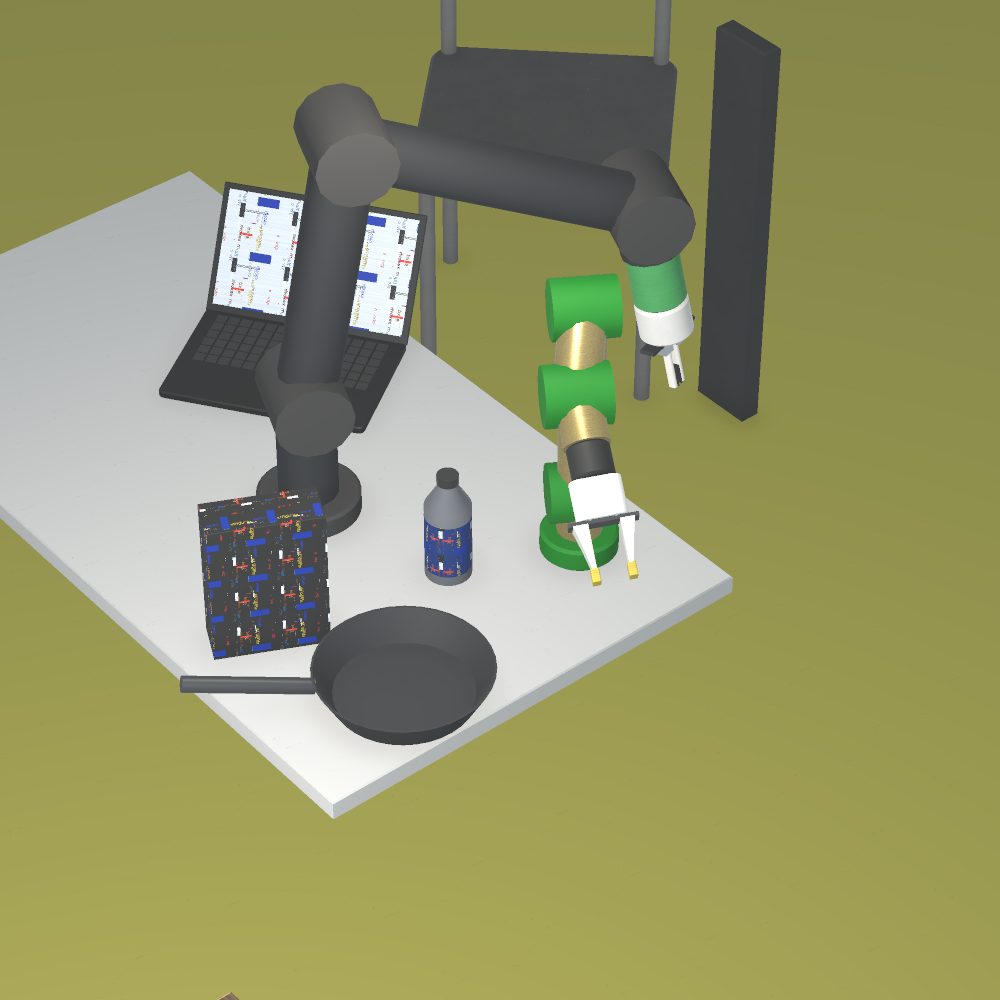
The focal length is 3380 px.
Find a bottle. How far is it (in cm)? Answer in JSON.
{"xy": [448, 531], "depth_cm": 445.6}
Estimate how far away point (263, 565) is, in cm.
432.1
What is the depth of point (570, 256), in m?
6.340
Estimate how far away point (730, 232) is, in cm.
574.3
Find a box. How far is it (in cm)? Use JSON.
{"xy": [265, 572], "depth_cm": 432.9}
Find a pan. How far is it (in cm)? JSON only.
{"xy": [387, 674], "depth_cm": 437.8}
